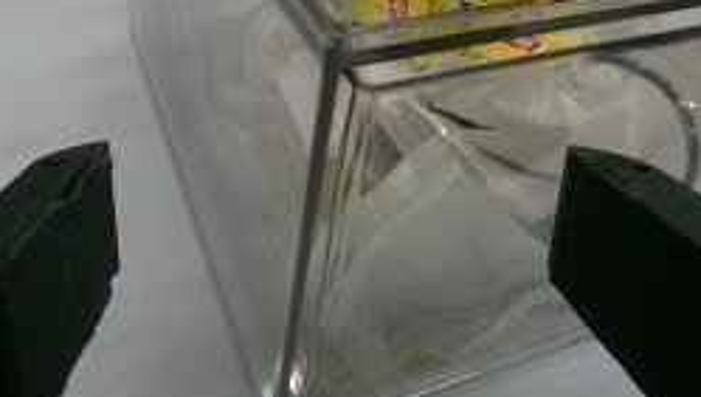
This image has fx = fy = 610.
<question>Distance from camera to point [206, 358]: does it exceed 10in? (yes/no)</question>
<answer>No.</answer>
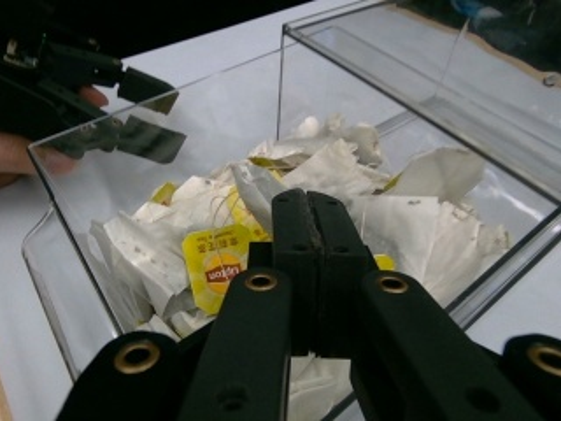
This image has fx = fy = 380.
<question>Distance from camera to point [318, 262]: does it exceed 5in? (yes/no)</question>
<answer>No.</answer>
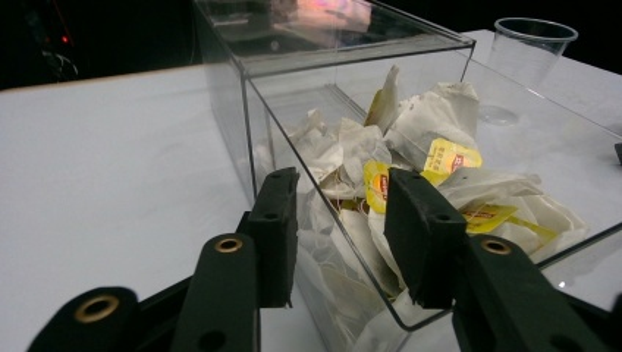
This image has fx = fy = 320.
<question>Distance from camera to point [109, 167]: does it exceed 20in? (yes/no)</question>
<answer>No.</answer>
